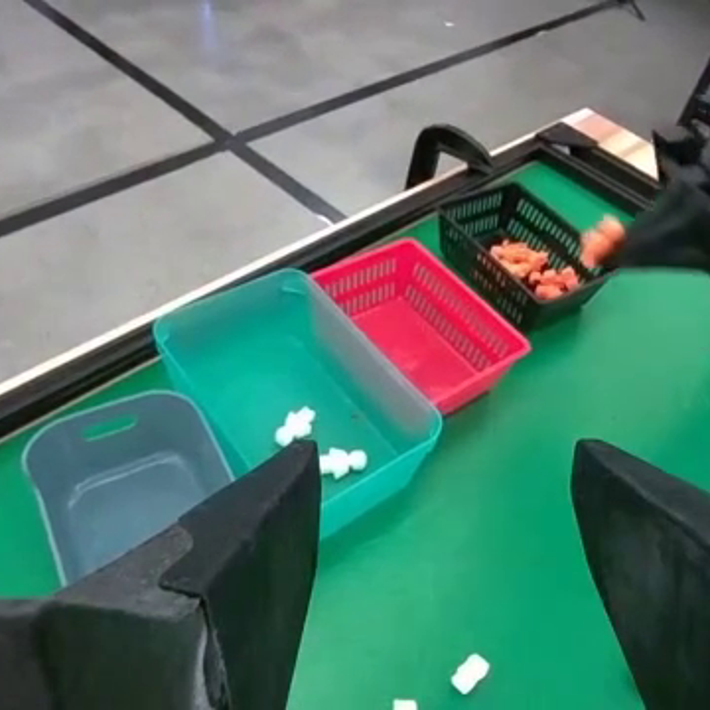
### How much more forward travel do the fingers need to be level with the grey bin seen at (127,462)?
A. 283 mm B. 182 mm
A

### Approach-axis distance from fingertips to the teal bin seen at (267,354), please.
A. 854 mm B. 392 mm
B

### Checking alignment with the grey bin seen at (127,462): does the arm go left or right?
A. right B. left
B

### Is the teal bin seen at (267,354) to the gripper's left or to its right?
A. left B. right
A

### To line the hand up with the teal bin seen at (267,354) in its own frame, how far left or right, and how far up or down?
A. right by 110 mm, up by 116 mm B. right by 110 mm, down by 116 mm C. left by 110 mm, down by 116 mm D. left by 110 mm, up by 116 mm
C

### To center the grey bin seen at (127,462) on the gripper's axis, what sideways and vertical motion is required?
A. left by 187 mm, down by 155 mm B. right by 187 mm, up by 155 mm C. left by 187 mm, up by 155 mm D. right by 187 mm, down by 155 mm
A

